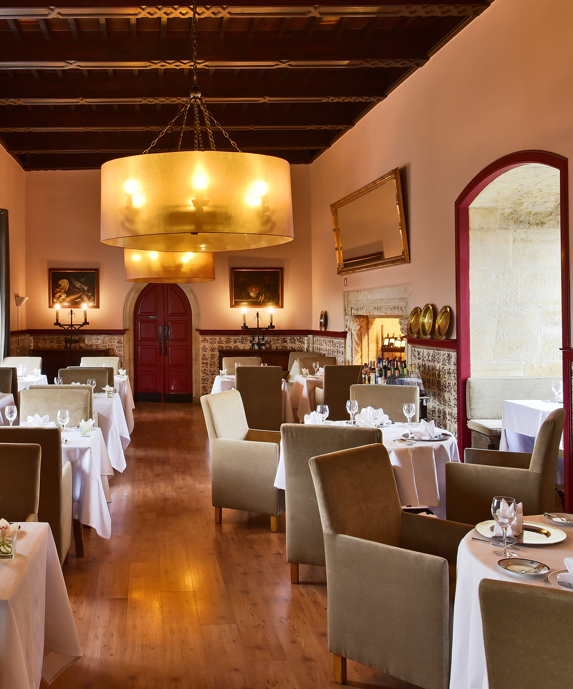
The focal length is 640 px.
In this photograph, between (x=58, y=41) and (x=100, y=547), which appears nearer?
(x=100, y=547)

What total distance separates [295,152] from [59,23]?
19.6 ft

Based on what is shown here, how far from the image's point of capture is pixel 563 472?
4.89 meters

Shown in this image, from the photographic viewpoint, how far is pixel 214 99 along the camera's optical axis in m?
7.89

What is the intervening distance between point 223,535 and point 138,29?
509 centimetres

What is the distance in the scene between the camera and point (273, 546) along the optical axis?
14.6 feet

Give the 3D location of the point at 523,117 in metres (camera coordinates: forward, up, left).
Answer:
(5.05, 1.78, -1.87)

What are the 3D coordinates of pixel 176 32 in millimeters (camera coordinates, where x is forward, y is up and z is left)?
(6609, 3213, 1128)

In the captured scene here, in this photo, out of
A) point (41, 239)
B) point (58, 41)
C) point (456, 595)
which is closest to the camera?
point (456, 595)

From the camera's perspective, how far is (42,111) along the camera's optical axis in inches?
354

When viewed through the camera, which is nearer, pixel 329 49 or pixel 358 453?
pixel 358 453

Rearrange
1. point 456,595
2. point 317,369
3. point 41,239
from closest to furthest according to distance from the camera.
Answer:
point 456,595 < point 317,369 < point 41,239

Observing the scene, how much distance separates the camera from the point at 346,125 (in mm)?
9211

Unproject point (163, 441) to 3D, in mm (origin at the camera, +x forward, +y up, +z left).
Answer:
(8328, -1253, 1587)

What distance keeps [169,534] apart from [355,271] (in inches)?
227

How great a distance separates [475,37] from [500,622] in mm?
5715

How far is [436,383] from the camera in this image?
675 centimetres

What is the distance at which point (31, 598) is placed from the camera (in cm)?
224

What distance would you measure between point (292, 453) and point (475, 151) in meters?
3.73

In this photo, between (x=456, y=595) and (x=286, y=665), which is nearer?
(x=456, y=595)

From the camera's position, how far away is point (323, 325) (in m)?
11.4

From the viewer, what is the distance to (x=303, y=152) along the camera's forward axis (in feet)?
39.1

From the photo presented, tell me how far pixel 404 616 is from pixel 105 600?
1875 mm
